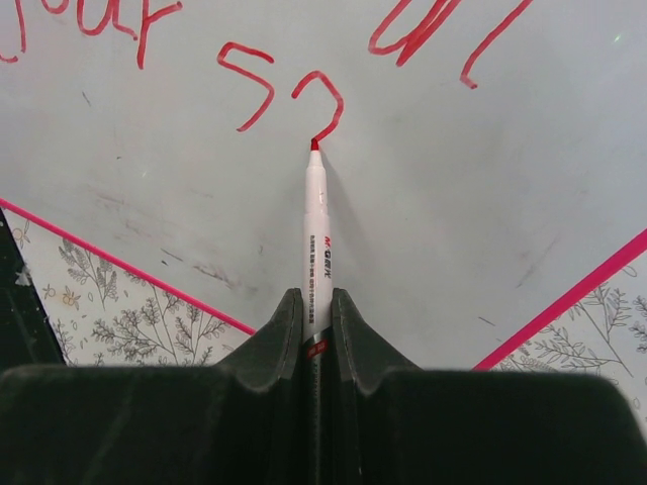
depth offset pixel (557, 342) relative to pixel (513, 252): 3.7 inches
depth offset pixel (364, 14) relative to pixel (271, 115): -1.2 inches
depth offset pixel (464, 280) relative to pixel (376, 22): 1.8 inches
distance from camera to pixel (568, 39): 4.3 inches
